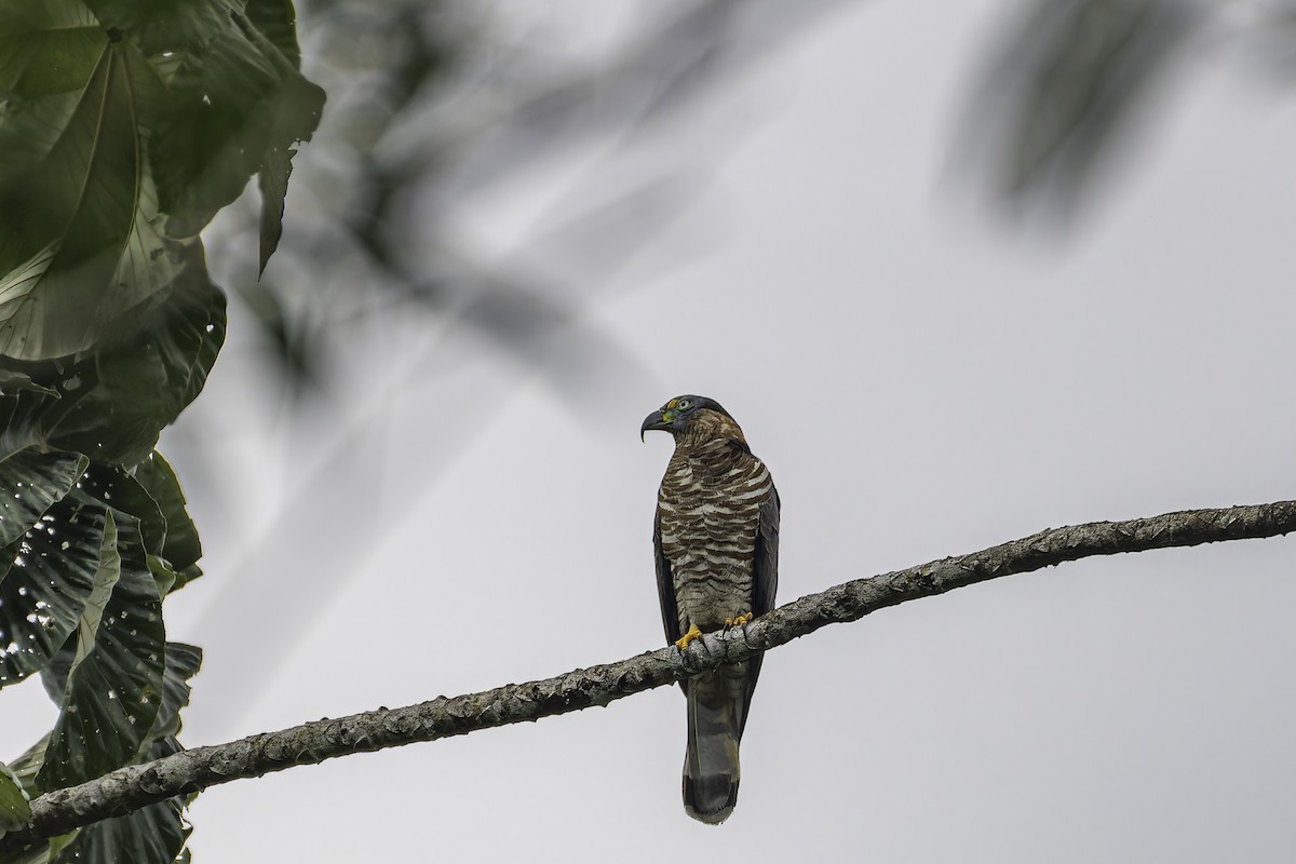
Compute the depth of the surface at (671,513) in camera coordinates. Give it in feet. About 6.3 feet
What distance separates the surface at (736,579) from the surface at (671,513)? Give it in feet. About 0.3 feet
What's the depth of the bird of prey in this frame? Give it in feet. About 6.1 feet
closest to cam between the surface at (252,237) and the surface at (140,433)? The surface at (252,237)
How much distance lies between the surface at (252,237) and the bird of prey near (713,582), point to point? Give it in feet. About 3.5 feet
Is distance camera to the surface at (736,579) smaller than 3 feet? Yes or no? No
